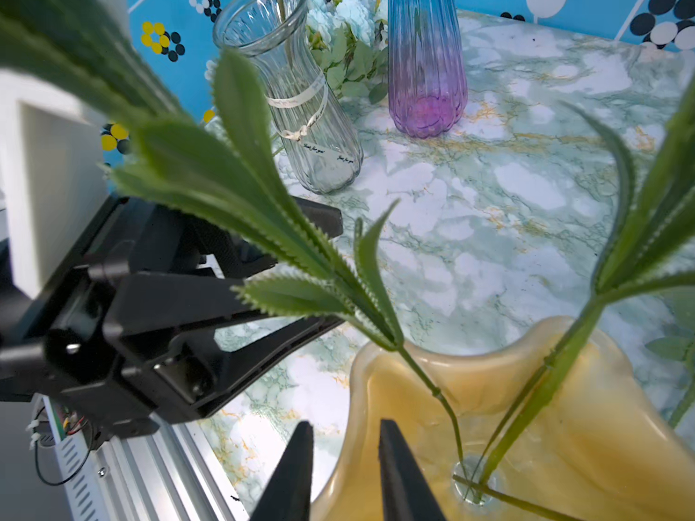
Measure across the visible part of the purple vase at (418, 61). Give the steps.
Real size ~ 8.8 cm
Edges: (389, 61), (462, 61)
Size in the image = 462 - 389 = 73 px
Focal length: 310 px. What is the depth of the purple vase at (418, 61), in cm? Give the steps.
Depth = focal length * real size / size in the image = 310 * 8.8 / 73 = 37.4 cm
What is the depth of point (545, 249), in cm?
34.1
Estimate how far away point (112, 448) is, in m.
0.383
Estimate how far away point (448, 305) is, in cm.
34.5
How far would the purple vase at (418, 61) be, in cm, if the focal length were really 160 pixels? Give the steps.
Depth = focal length * real size / size in the image = 160 * 8.8 / 73 = 19.3 cm
